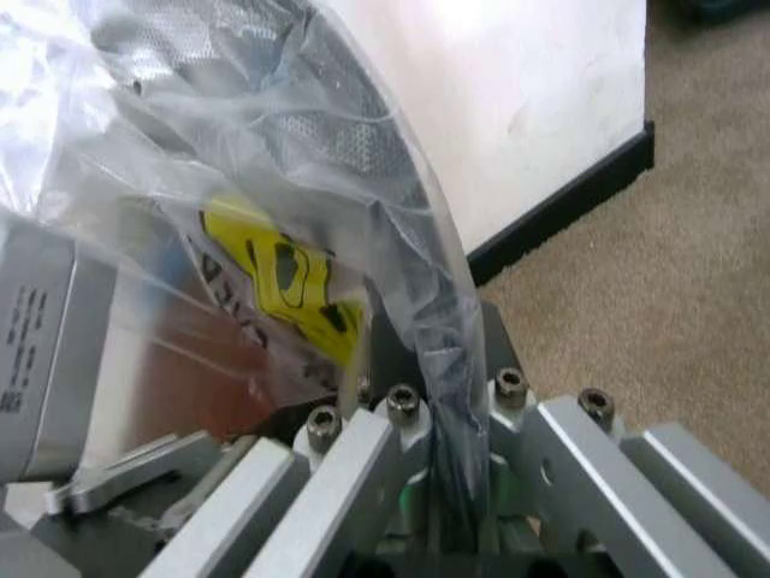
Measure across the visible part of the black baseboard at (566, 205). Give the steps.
Actual span ≈ 4.4 cm
Endpoints: (557, 193), (575, 218)
Span in the image = sqrt((575 - 557)^2 + (218 - 193)^2) = 31 px
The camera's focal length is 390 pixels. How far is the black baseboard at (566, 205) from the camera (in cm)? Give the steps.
Depth = focal length * actual span / span in the image = 390 * 4.4 / 31 = 55.4 cm
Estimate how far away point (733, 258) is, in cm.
43.6
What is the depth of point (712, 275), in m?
0.437
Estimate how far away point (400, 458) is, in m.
0.085
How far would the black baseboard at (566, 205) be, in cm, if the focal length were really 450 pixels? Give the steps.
Depth = focal length * actual span / span in the image = 450 * 4.4 / 31 = 63.9 cm
